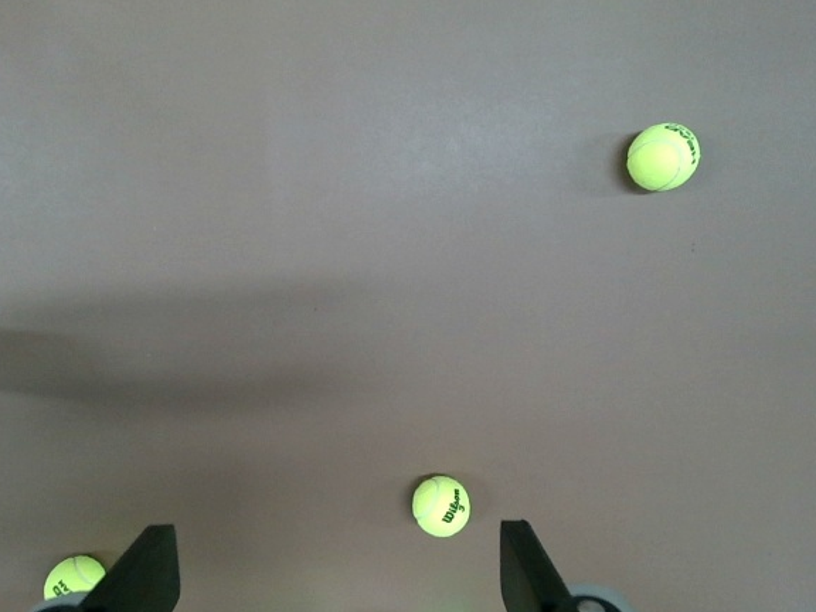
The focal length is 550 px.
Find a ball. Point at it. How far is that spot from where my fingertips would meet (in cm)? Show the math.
Where the fingertips would meet: at (339, 530), depth: about 16.4 cm
Ball: at (663, 155), depth: about 53.7 cm
Forward = object depth - fingertip depth = 53.7 - 16.4 = 37.3 cm
Right of the fingertips: about 29.5 cm
Down from the fingertips: about -23.3 cm
Distance = sqrt(forward^2 + right^2 + down^2) = sqrt(37.3^2 + 29.5^2 + (-23.3)^2) = 53.0 cm
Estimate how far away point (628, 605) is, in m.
0.714
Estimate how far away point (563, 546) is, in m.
0.697
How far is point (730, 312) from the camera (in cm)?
62.6
